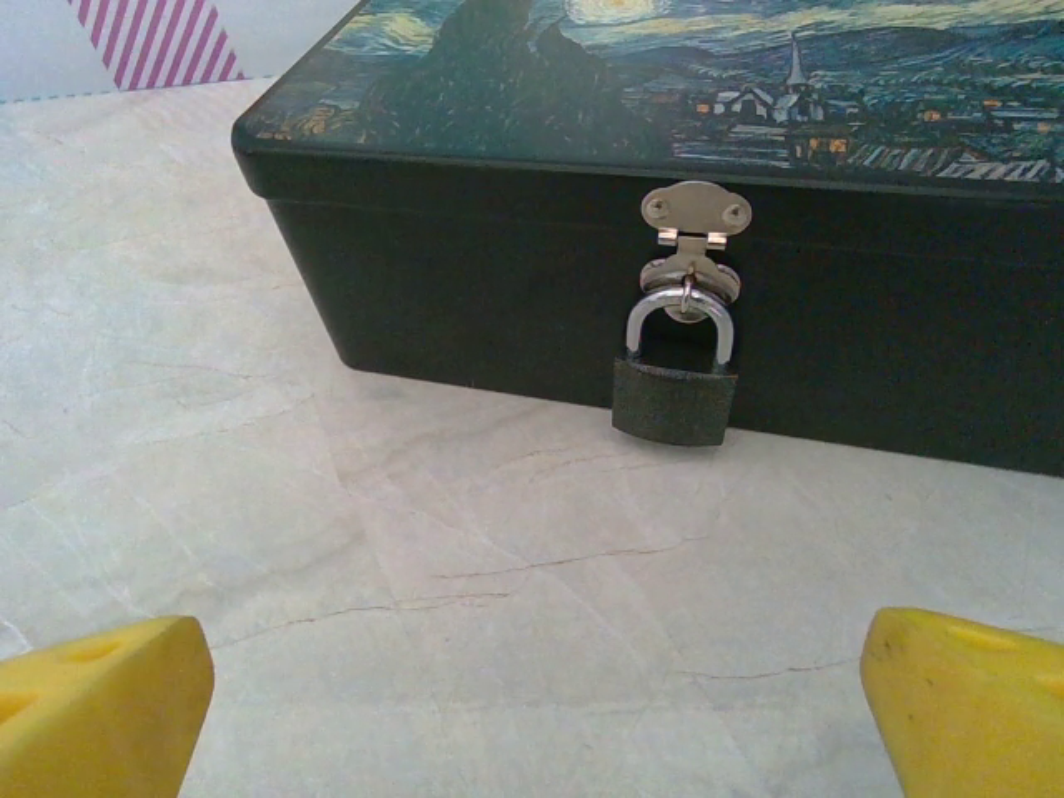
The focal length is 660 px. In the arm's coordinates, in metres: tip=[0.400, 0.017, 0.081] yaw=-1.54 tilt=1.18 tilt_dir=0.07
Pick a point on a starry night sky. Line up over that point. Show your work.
Starry night sky: at (699, 54)
Where the gripper would land: (560, 763)
Offset right in the image: about 0.046 m
Offset up in the image: about 0.143 m
Image right, in the arm's axes = (cos(yaw), sin(yaw)) = (cos(-1.54), sin(-1.54)) = (0.031, -1.000)
Image up, in the arm's axes = (-sin(yaw), cos(yaw)) = (1.000, 0.031)
Move = offset right * image right + offset up * image up = 0.046 * (0.031, -1.000) + 0.143 * (1.000, 0.031) = (0.144, -0.042) m
Target = tip + move = (0.400, 0.017) + (0.144, -0.042) = (0.544, -0.025) m
Distance to move = sqrt(0.144^2 + (-0.042)^2) = 0.150 m
Lined up to begin with (within 0.02 m)? 0.150 >= 0.02, so no
